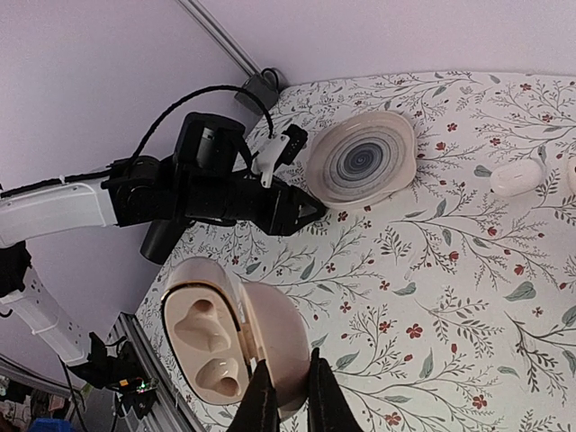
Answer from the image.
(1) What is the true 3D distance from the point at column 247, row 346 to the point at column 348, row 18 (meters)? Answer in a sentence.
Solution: Taking depth into account, the point at column 247, row 346 and the point at column 348, row 18 are 0.575 m apart.
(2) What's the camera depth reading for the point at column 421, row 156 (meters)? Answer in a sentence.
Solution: Relative to the camera, the point at column 421, row 156 sits at a depth of 0.406 m.
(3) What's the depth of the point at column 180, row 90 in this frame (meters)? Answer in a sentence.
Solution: Relative to the camera, the point at column 180, row 90 sits at a depth of 0.688 m.
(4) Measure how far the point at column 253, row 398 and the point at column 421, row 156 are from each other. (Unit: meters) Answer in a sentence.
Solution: The distance from the point at column 253, row 398 to the point at column 421, row 156 is 0.413 m.
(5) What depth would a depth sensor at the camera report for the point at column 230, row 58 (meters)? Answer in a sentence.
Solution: The distance from the camera to the point at column 230, row 58 is 0.753 m.
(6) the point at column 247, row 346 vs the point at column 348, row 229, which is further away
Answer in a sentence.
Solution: Between the point at column 247, row 346 and the point at column 348, row 229, the more distant from the lens is the point at column 348, row 229.
